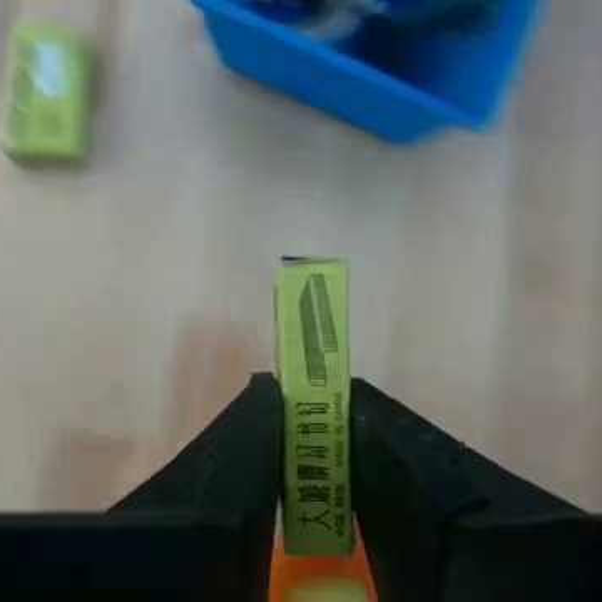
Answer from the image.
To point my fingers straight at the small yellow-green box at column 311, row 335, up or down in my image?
up

